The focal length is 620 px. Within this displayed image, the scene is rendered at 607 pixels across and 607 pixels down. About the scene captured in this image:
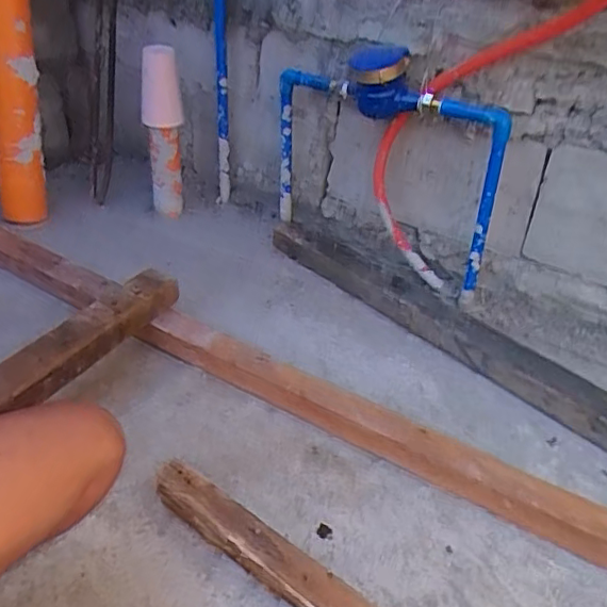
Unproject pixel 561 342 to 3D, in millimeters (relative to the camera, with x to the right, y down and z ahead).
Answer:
(440, 66, 1060)

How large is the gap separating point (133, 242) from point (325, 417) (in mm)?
693

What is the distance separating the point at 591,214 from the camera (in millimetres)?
1017

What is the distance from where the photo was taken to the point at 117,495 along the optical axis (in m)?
0.738

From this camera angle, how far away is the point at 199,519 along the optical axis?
0.670 meters

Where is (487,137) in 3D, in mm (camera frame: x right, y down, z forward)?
(309, -279, 1048)

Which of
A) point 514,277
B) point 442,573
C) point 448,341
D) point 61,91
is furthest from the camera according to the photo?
point 61,91

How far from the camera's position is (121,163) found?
1.374m

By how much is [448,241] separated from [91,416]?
0.780 meters

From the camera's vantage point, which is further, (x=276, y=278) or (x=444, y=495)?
(x=276, y=278)

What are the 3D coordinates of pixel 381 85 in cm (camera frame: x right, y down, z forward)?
(13.4, -37.4, 106.9)

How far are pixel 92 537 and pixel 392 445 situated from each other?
1.205ft

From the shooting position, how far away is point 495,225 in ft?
3.670

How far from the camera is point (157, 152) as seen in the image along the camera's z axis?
4.242ft

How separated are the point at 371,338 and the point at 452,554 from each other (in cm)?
42.5

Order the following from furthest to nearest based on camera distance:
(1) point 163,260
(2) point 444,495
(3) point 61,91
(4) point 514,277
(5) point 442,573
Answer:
(3) point 61,91 > (1) point 163,260 > (4) point 514,277 > (2) point 444,495 > (5) point 442,573

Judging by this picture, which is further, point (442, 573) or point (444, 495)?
point (444, 495)

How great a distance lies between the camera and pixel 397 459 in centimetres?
78.7

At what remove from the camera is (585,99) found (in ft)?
3.354

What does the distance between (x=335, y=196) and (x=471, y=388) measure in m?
0.535

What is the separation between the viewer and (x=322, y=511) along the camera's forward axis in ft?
2.407

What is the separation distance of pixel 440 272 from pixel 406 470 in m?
0.491

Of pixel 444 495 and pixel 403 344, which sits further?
pixel 403 344
